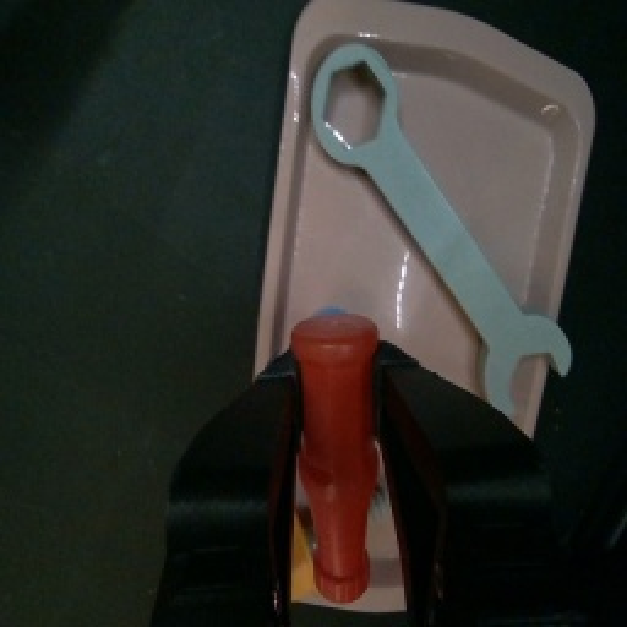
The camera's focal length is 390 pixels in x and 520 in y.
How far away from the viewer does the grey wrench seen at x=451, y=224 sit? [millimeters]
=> About 145 mm.
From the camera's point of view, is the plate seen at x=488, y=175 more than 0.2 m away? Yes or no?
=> no
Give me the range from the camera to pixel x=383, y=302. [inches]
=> The depth is 6 in.
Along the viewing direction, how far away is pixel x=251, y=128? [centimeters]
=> The depth is 14 cm.
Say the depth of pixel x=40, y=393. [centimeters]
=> Close to 15 cm.
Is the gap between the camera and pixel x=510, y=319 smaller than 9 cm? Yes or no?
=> no
